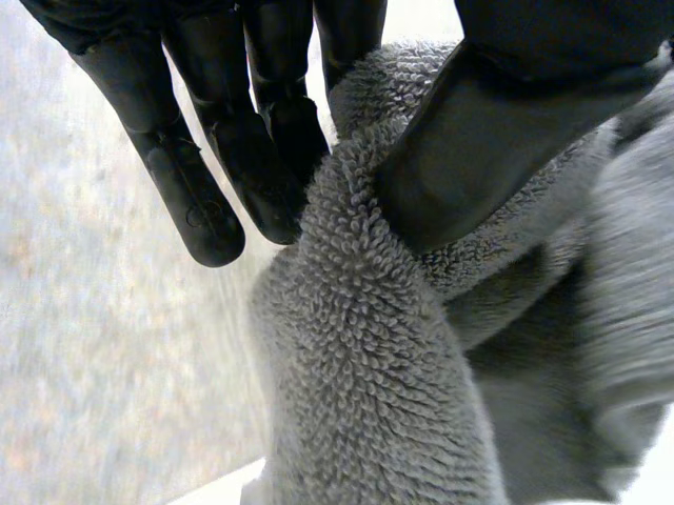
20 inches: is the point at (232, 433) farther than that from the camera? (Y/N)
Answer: Y
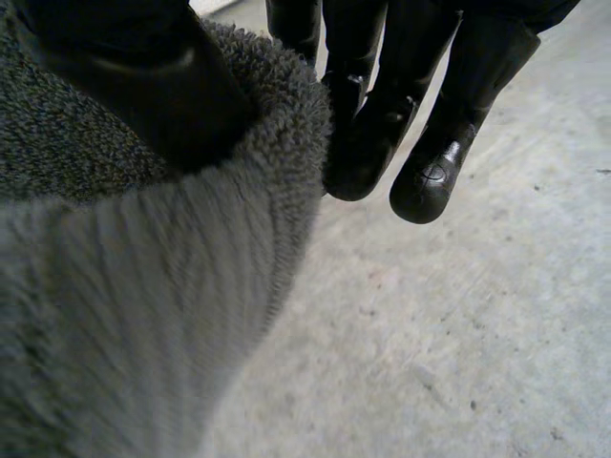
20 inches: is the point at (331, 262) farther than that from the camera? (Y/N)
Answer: Y
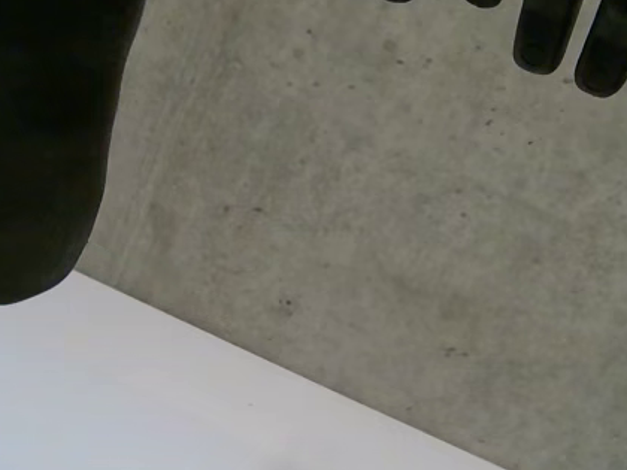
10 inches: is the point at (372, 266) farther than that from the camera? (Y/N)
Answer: Y
